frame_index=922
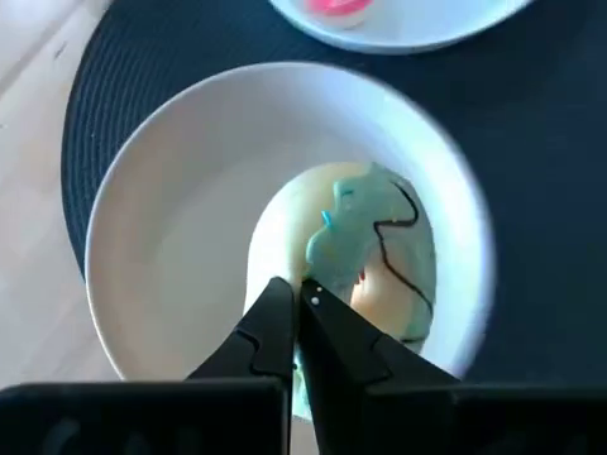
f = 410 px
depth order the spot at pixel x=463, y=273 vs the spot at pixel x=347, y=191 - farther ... spot at pixel x=463, y=273
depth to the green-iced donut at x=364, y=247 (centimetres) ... 12.3
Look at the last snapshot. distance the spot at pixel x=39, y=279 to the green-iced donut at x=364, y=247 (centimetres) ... 20.7
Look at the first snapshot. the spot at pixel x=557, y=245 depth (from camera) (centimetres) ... 23.3
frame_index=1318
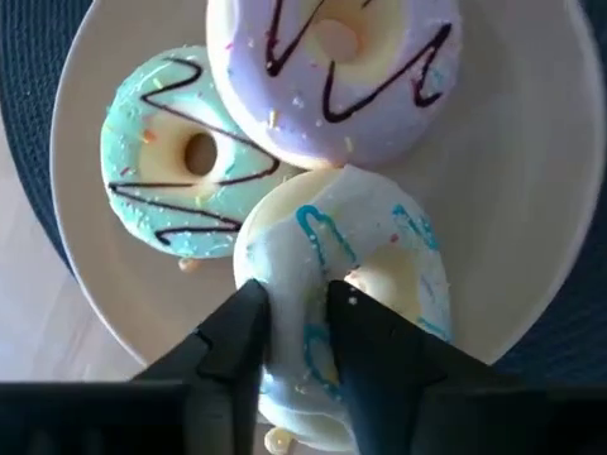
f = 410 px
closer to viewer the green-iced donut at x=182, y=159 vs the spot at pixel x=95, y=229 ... green-iced donut at x=182, y=159
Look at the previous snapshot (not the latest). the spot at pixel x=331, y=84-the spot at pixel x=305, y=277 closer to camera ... spot at pixel x=305, y=277
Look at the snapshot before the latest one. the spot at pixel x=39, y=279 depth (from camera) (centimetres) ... 23.0
